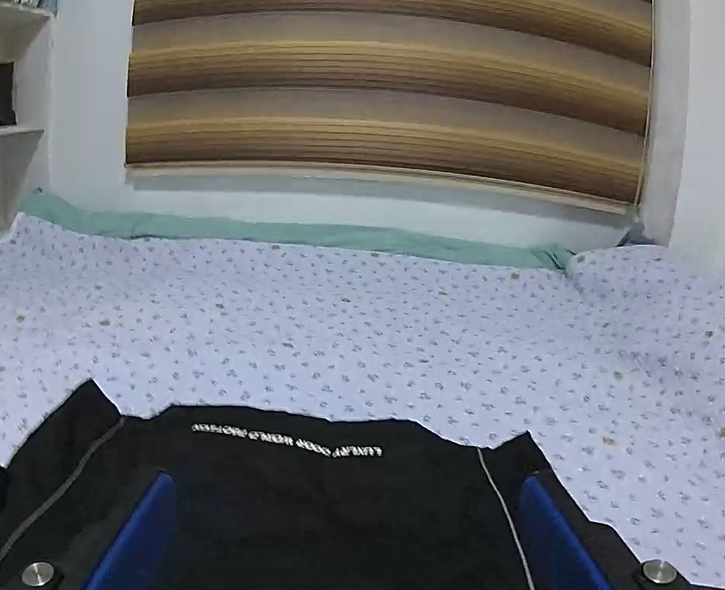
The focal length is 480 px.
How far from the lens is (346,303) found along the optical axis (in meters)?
0.849

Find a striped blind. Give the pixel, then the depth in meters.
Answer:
(391, 7), 1.005 meters

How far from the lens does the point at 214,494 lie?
0.356 metres

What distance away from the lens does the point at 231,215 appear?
3.903 feet

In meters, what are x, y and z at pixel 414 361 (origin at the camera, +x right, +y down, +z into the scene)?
(0.080, 0.102, 0.720)

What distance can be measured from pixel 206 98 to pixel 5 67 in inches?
27.83

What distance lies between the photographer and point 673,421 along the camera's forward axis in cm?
58.5

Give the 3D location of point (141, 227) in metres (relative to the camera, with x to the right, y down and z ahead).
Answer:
(-0.551, -0.181, 1.097)

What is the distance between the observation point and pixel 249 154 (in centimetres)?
112.0

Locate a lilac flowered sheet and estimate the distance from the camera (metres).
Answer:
(432, 332), 0.794 metres

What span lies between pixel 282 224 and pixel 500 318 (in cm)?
58.8

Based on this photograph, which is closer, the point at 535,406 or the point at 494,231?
the point at 535,406

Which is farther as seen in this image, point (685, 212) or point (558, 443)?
point (685, 212)

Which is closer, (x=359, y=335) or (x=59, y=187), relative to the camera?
(x=359, y=335)

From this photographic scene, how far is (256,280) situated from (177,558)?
0.640 metres

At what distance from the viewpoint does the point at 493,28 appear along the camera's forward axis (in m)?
1.016

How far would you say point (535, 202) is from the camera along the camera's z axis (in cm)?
116.4

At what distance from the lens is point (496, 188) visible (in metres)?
1.142

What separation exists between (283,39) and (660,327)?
3.418 ft
